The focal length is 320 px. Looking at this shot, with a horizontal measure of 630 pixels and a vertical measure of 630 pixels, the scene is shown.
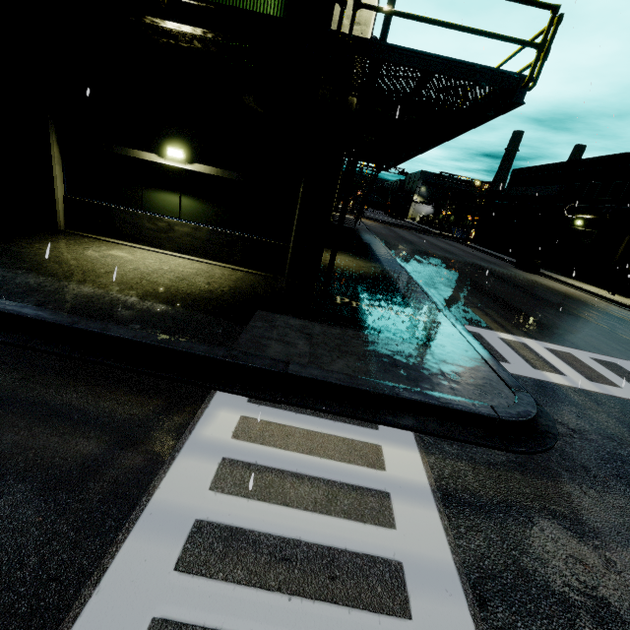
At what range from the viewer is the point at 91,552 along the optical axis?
2.41 m

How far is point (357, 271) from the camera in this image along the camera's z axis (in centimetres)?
1259

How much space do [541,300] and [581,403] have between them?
12293 mm

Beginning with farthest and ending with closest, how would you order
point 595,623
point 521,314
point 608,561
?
1. point 521,314
2. point 608,561
3. point 595,623

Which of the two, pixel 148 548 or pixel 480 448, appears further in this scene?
pixel 480 448

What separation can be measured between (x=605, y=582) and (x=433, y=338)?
15.8 feet

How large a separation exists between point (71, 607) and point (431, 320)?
8.33m

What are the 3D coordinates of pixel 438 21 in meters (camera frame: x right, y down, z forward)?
(1.93, -4.59, 4.93)

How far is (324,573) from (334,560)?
0.46 ft

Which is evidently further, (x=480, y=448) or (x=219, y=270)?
(x=219, y=270)

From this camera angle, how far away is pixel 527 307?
14188 millimetres

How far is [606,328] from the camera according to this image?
13.6 meters

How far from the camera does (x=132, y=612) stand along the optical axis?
2.14m

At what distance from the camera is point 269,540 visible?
2.75 m

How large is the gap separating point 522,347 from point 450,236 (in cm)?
4823

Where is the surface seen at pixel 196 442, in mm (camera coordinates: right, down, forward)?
(-1342, 1442, 3562)

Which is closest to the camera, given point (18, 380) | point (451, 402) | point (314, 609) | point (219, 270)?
point (314, 609)

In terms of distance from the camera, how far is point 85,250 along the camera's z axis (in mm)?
8484

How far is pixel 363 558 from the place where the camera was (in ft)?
9.12

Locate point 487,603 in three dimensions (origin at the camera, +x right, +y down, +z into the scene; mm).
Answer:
(1454, 2431, 2650)

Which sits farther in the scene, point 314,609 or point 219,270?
point 219,270

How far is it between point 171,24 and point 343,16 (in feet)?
9.47

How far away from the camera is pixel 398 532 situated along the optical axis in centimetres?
308
